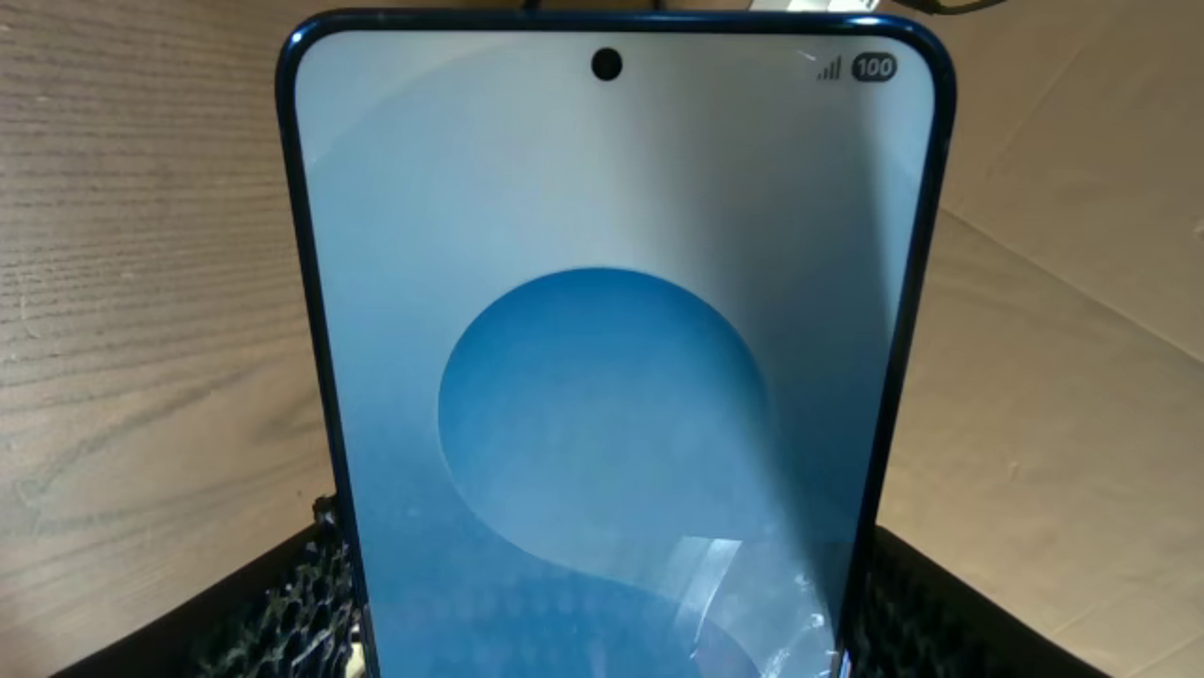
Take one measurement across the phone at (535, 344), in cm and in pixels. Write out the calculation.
Physical size ≈ 6.9 cm
Opposite edges: (315, 344), (907, 344)
Apparent size = 907 - 315 = 592 px
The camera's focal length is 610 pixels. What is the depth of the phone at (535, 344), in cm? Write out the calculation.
Distance = focal length * physical size / apparent size = 610 * 6.9 / 592 = 7.1 cm
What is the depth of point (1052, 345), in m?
0.70
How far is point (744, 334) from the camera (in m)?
0.07
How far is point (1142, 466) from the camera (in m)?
0.68
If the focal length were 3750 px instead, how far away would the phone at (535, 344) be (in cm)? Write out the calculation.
Distance = focal length * physical size / apparent size = 3750 * 6.9 / 592 = 43.7 cm
